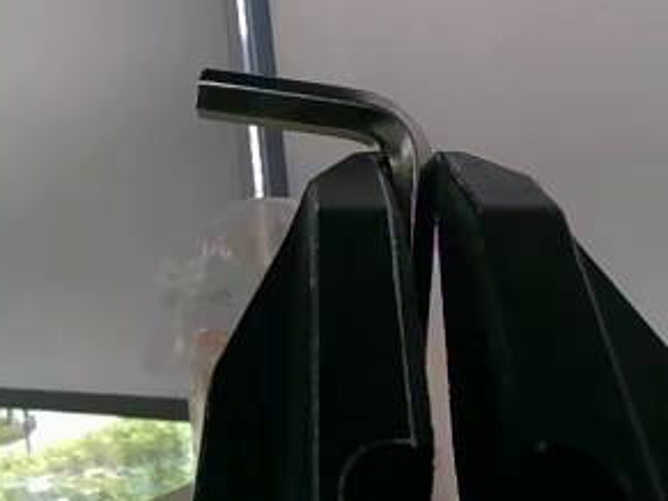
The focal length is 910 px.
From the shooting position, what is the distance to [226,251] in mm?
531

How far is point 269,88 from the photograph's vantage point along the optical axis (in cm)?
10.2

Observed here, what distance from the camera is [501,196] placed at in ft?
0.270

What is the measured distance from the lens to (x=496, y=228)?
7.6 cm

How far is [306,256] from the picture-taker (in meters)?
0.073

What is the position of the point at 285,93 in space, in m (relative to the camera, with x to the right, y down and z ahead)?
(-0.005, -0.018, 0.102)

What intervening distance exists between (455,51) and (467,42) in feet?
0.039

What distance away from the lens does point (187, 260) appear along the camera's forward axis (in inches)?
21.60

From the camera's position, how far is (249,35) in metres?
0.797

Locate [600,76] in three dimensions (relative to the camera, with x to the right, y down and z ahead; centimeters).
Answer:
(19.2, -12.5, 65.2)

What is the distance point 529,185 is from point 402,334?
0.027 meters

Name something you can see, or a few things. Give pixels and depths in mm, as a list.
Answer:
- loose hex key [301,102]: 102 mm

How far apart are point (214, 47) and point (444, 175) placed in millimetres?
751

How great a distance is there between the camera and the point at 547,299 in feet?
0.235
